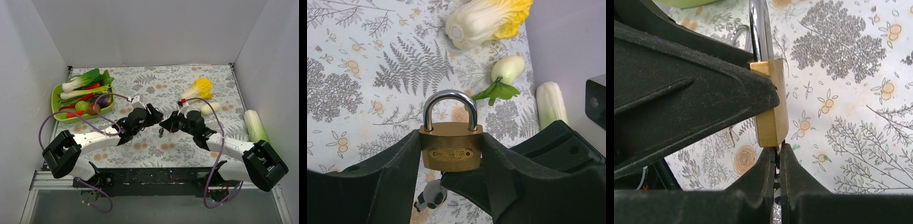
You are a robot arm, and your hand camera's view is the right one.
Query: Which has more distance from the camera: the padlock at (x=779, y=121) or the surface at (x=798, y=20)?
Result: the surface at (x=798, y=20)
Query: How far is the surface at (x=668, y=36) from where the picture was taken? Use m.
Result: ~0.155m
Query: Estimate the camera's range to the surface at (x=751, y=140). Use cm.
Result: ~32.3cm
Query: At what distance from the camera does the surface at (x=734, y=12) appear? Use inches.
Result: ~16.8in
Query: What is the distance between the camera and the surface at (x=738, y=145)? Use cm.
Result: ~33.6cm
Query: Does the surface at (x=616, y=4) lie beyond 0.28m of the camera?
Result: no
